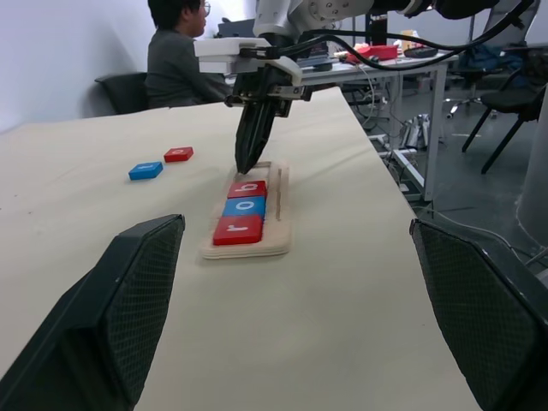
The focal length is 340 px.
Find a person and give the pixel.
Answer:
[175,52]

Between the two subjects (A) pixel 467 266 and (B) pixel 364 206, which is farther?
(B) pixel 364 206

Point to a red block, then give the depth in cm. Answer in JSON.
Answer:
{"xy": [179, 155], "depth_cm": 42.7}

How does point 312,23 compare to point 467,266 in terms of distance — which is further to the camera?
point 312,23

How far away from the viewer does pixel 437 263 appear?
0.280ft

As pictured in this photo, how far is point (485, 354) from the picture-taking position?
0.067m

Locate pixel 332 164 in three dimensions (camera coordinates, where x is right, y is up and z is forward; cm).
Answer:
(6.2, 4.5, 35.4)

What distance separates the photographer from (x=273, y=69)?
308mm

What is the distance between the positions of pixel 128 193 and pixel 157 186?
3.1 centimetres

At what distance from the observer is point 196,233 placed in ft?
0.878

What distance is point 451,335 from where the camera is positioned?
79 mm

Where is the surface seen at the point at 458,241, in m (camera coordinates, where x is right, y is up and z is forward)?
(0.043, -0.008, 0.077)

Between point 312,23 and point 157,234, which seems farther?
point 312,23

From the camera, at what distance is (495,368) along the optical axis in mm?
64

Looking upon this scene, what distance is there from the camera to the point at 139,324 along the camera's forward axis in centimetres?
7.0

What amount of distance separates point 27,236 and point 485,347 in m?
0.354

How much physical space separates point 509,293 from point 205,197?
0.282 metres

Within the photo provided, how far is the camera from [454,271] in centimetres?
7.7

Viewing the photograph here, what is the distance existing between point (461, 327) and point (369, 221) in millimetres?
184
